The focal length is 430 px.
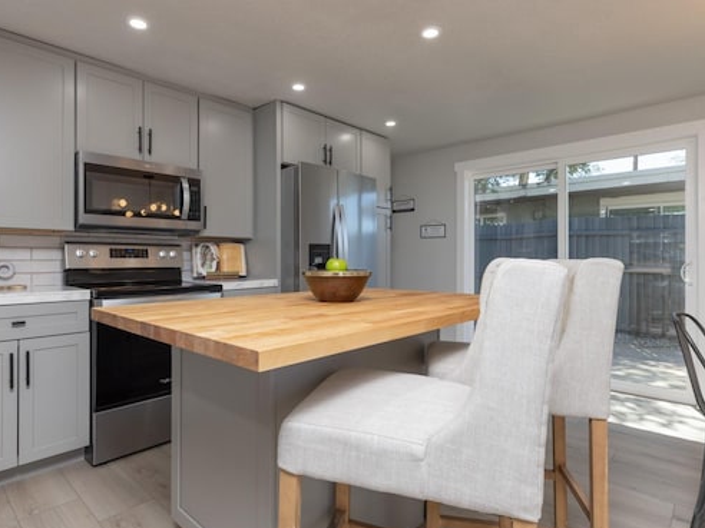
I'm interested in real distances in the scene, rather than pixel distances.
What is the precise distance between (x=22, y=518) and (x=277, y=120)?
267cm

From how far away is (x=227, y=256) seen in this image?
3.26m

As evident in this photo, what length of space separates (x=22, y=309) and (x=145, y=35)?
5.02 ft

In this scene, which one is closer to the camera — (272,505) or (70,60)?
(272,505)

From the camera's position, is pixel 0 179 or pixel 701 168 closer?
pixel 0 179

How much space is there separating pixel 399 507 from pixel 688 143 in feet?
11.3

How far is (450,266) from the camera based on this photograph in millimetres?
4550

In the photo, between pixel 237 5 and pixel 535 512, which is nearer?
pixel 535 512

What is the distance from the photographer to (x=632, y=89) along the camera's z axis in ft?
10.0

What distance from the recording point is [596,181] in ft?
12.4

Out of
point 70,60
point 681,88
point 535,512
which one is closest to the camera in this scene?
point 535,512

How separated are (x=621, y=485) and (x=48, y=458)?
9.23ft

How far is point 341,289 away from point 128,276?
76.6 inches

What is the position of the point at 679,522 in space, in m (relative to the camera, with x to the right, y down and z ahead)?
(1.33, 1.05, 1.84)

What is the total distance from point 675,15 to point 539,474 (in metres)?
2.39

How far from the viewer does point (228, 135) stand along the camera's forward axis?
10.3 feet

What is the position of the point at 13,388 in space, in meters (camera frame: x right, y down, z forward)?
(-1.61, 0.59, 1.93)

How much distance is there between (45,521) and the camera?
1676mm

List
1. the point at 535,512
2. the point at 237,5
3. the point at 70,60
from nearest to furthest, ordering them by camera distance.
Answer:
the point at 535,512 < the point at 237,5 < the point at 70,60

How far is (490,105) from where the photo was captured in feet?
10.9

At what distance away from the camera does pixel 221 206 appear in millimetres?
3085

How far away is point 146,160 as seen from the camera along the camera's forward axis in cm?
265

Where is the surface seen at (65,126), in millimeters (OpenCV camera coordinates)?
(-1627, -778, 2306)
